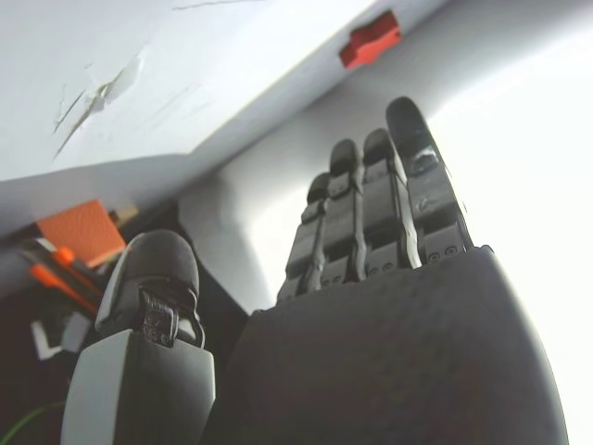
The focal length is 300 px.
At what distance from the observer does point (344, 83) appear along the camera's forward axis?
0.383 meters

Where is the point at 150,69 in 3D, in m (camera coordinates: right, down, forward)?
(-0.087, -0.087, 0.157)

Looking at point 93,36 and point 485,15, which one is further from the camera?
point 485,15

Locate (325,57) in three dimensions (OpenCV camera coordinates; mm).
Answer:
(8, -163, 276)

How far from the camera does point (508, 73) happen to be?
312 mm

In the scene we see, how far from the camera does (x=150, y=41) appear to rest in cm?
13.8

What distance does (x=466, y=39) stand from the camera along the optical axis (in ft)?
1.029

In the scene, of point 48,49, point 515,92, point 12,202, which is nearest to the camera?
point 48,49

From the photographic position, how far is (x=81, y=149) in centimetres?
20.1

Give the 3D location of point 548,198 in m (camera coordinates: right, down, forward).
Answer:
(0.264, -0.043, 0.346)

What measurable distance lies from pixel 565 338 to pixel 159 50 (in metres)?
0.516

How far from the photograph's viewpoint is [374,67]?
361 mm

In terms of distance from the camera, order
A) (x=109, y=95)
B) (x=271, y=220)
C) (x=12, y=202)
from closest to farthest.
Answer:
1. (x=109, y=95)
2. (x=12, y=202)
3. (x=271, y=220)

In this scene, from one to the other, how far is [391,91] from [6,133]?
347 mm

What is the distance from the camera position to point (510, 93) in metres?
0.319

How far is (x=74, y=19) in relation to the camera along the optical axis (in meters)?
0.106

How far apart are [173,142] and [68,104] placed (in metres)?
0.128

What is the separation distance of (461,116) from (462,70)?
46mm

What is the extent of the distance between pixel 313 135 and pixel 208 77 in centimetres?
23.8

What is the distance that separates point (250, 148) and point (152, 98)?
28.2 cm

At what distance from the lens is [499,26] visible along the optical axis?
0.300m

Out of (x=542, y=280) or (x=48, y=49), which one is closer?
(x=48, y=49)

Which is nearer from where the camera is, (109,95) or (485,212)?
(109,95)
